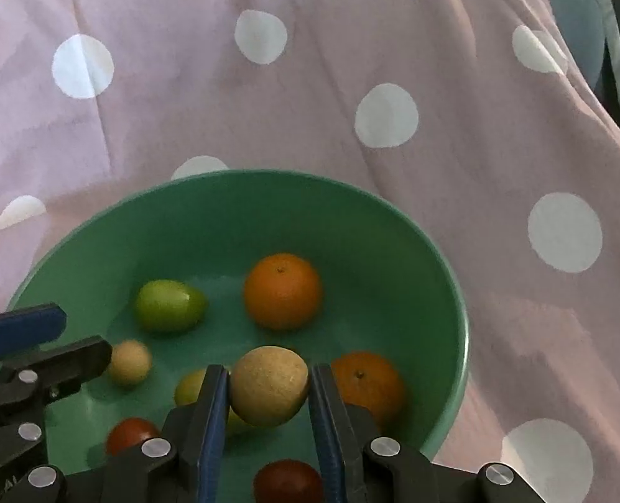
Give the pixel coordinates of a larger tan fruit. Write 'missing' for anything that's not in the picture.
(269, 384)
Say the depth of the spot at pixel (51, 81). Use meters. Answer in a sentence.
That's 0.296 metres.
I want to know how far the spot at pixel (410, 59) is from the camera. Use meters. Answer in a sentence.
The spot at pixel (410, 59) sits about 0.337 metres away.
Locate the green bowl and estimate the distance from the camera (meters). Write 'missing' for anything that's not in the picture.
(451, 322), 0.138 metres
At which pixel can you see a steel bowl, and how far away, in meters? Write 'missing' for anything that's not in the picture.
missing
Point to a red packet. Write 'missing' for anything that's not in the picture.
missing
At which pixel can you see a small tan fruit, and how far away, in meters? Write 'missing' for anything that's not in the picture.
(129, 361), 0.187 metres
